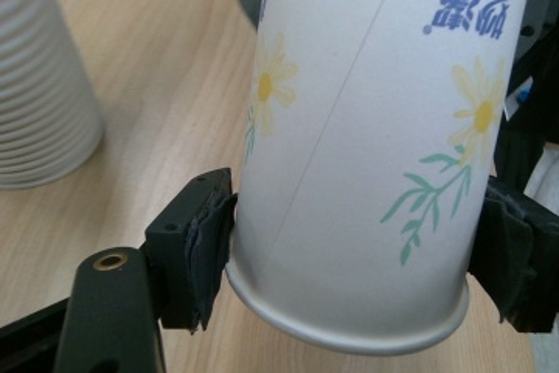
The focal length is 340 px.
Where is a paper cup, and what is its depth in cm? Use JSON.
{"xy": [381, 73], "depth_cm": 6.2}
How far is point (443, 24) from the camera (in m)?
0.059
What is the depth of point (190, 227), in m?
0.072
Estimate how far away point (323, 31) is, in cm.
6.3
